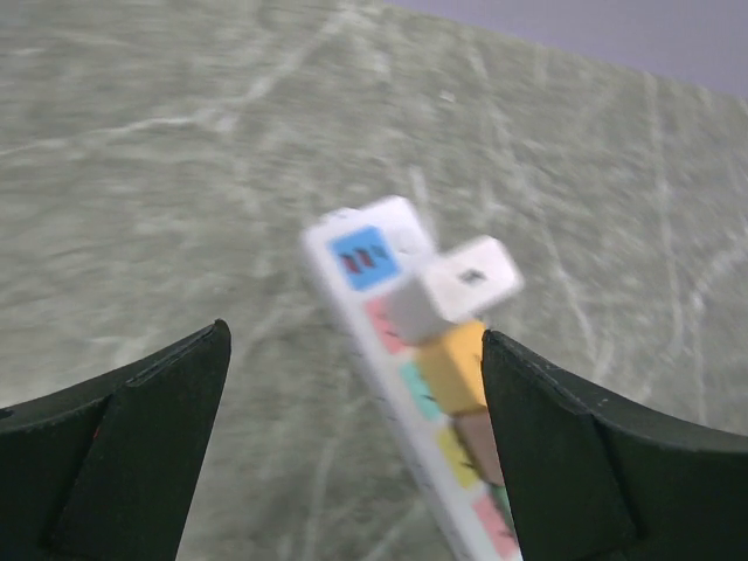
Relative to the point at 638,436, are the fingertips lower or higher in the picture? higher
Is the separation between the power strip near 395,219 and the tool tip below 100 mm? no
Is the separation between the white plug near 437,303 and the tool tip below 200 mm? yes
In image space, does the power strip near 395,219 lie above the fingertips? yes
